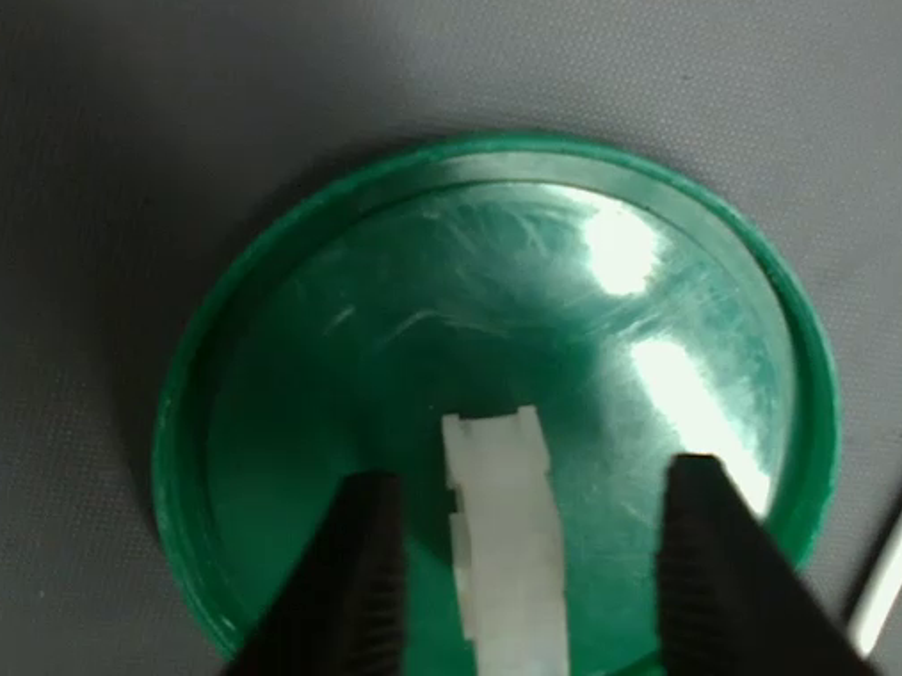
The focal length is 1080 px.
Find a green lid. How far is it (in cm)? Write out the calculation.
Location: (465, 283)
Edge pixels: (161, 404), (837, 404)
Size in the image = 837 - 161 = 676 px
Actual size ~ 8.3 cm
Depth = focal length * actual size / size in the image = 1080 * 8.3 / 676 = 13.3 cm
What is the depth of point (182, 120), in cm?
11.8
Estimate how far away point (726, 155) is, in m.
0.127
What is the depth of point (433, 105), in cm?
12.0
